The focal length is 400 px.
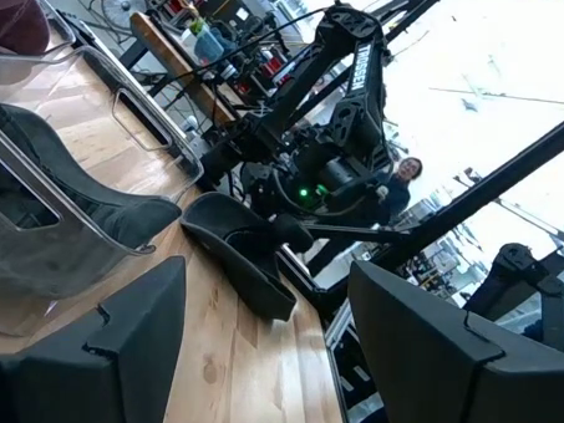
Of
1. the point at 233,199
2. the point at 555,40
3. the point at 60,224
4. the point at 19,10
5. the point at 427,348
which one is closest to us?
the point at 427,348

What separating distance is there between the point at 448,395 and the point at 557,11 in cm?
499.4

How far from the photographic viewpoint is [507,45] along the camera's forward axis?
4159 millimetres

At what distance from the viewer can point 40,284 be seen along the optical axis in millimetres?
222

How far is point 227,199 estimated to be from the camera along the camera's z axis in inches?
25.94

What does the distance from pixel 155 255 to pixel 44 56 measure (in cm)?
22.4

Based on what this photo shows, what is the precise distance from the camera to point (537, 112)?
13.576ft

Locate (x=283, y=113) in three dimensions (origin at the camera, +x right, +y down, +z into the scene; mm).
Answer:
(0, -172, 714)

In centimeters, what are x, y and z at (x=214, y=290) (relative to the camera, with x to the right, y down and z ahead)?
(-8.7, 10.1, 50.9)

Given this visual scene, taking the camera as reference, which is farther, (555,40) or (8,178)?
(555,40)

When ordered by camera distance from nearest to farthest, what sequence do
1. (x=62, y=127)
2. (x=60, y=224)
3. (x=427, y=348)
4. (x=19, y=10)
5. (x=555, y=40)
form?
(x=427, y=348)
(x=60, y=224)
(x=19, y=10)
(x=62, y=127)
(x=555, y=40)

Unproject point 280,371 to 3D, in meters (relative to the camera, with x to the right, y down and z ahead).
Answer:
(-0.003, 0.205, 0.518)

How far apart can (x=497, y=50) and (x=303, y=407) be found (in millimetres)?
4641

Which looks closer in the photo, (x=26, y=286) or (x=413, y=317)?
(x=413, y=317)

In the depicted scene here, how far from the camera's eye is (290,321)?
679 millimetres

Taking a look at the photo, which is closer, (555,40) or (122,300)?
(122,300)

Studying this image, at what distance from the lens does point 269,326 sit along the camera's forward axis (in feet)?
1.910

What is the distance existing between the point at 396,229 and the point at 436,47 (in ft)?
13.890

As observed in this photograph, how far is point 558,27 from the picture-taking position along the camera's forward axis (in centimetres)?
397.8

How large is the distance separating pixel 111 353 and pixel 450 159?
15.768ft

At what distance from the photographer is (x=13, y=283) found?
0.733ft

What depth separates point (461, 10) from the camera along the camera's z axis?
4.267m

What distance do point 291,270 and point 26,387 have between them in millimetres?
837
